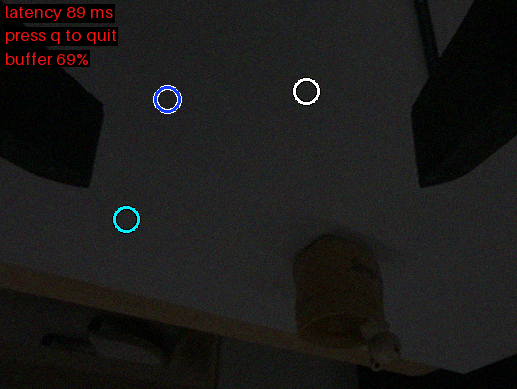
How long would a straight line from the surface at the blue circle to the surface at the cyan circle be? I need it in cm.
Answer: 13cm.
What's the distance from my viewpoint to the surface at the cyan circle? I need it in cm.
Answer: 31cm.
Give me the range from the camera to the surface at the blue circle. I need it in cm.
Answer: 22cm.
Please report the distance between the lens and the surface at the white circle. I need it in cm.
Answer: 22cm.
